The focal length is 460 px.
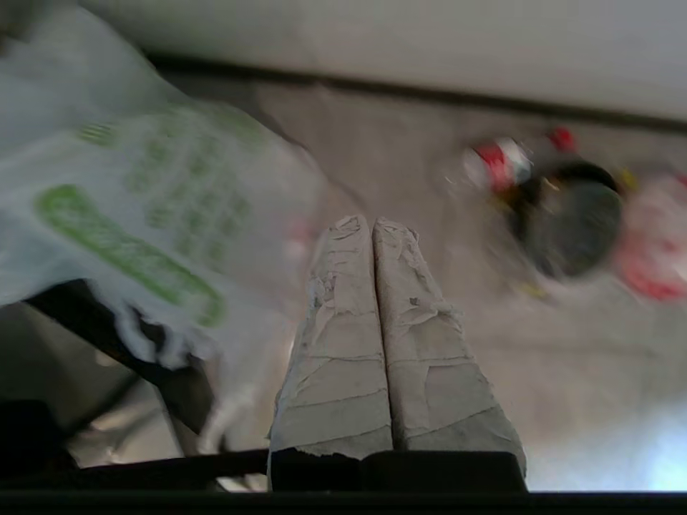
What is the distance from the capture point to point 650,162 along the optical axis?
0.742 meters

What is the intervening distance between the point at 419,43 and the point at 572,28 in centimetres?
14.4

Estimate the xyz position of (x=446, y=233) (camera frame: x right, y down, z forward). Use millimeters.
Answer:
(155, -36, 704)

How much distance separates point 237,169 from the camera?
1.669 feet

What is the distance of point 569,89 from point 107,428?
0.681 m

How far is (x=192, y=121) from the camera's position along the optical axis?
44.4 cm

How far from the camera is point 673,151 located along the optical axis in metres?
0.745

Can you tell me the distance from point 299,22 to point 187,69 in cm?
23.8

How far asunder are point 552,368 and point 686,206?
12.09 inches

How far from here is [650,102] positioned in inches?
26.25

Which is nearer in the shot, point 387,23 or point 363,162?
point 387,23

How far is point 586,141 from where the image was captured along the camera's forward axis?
72.4cm

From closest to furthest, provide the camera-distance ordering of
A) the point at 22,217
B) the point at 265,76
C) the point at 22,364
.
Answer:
the point at 22,217, the point at 22,364, the point at 265,76

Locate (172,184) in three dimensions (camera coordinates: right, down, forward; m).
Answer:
(-0.157, -0.067, 0.417)

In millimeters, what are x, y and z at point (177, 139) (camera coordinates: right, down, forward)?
(-151, -107, 415)

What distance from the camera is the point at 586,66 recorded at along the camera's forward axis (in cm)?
53.1

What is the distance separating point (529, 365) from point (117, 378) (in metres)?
0.609

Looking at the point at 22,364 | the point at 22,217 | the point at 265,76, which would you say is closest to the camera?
the point at 22,217

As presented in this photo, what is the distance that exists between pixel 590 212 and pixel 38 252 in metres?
0.675

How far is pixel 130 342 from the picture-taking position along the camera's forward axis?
17.28 inches

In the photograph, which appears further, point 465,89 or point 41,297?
point 465,89

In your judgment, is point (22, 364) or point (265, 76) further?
point (265, 76)

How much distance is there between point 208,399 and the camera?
505 mm
